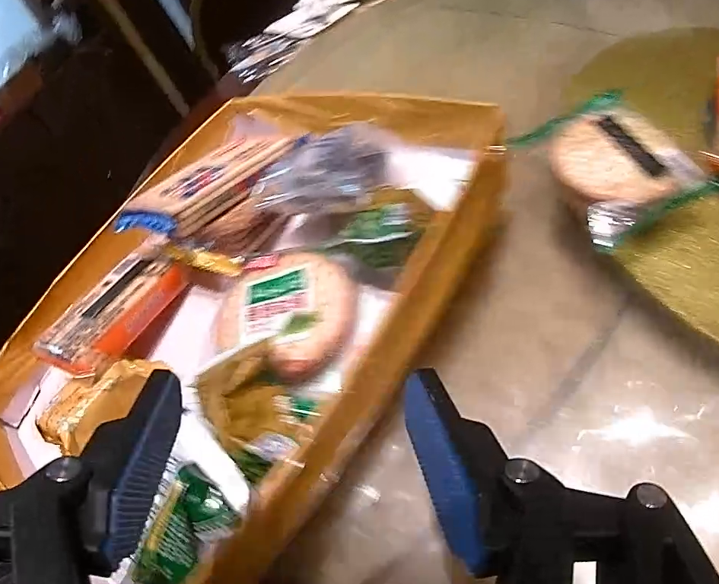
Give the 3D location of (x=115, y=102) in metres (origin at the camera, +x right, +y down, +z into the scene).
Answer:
(-0.700, -0.554, 1.151)

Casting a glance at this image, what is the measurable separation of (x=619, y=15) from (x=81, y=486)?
51.5 centimetres

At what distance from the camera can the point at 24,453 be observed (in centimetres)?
23.4

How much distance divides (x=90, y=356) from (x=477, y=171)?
0.213m

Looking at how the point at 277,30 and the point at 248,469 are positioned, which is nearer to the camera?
the point at 248,469

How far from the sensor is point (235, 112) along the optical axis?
13.67 inches

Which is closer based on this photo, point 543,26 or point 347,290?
point 347,290

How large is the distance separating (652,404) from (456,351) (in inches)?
4.19

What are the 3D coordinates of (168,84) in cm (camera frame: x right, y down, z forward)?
(-66.7, -74.3, 145.8)

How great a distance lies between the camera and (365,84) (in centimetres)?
42.9

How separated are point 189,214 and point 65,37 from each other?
1233 millimetres

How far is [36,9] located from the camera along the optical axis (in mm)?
1008

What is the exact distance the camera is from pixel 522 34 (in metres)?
0.387

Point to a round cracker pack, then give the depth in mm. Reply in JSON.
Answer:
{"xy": [614, 171], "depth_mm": 208}

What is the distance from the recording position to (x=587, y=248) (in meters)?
0.243

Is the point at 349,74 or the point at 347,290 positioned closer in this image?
the point at 347,290

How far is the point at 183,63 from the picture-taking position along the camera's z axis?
1.455 m

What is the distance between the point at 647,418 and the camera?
0.182 meters
